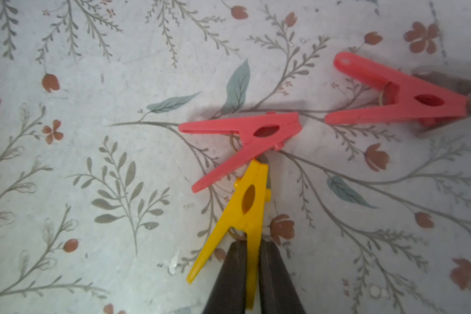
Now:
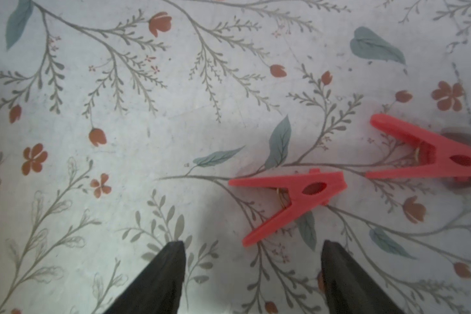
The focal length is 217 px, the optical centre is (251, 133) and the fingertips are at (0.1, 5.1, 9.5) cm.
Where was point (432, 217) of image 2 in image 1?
[395, 165]
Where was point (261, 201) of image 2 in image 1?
[216, 147]
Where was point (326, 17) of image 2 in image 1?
out of view
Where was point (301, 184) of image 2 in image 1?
[253, 126]
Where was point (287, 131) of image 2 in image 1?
[246, 75]
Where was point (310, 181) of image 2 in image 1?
[263, 123]
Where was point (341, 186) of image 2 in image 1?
[295, 129]
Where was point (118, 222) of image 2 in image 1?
[69, 168]
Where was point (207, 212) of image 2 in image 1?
[160, 159]
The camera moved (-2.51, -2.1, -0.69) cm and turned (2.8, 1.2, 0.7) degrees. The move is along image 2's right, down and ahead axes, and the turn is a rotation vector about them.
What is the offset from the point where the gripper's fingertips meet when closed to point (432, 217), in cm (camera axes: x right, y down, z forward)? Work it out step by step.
Match in image 1: (395, 165)
Lens distortion: small
Corrected for the turn = (395, 165) rotated by (-2.8, -1.2, -0.7) degrees = (390, 174)
Shift in y = 174 − 217 = -43 px
Pixels from centre = 174 − 133 = 41 px
Depth = (focal length × move down − pixels from centre × move ahead) ÷ shift = (217 × (-2.1) − 41 × (-0.69)) ÷ (-43) = (-455.7 − (-28.29)) ÷ (-43) = -427.41 ÷ (-43) = 9.9 cm
Right of the camera ≈ 8.3 cm
Down from the camera ≈ 3.6 cm
Offset = (right, down, depth) − fingertips = (8.3, 3.6, 9.9) − (0.1, 5.1, 9.5) = (8.2, -1.5, 0.4) cm
Between the fingers? no
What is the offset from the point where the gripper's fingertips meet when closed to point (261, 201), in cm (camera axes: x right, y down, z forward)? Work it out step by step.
Match in image 1: (216, 147)
Lens distortion: small
Corrected for the turn = (216, 147) rotated by (-2.8, -1.2, -0.7) degrees = (211, 158)
Shift in x = 211 − 261 = -50 px
Pixels from centre = 211 − 251 = -40 px
Depth = (focal length × move right − pixels from centre × move ahead) ÷ shift = (217 × (-2.51) − (-40) × (-0.69)) ÷ (-50) = (-544.67 − 27.6) ÷ (-50) = -572.27 ÷ (-50) = 11.4 cm
Right of the camera ≈ 0.5 cm
Down from the camera ≈ 3.3 cm
Offset = (right, down, depth) − fingertips = (0.5, 3.3, 11.4) − (0.1, 5.1, 9.5) = (0.4, -1.8, 1.9) cm
Between the fingers? no
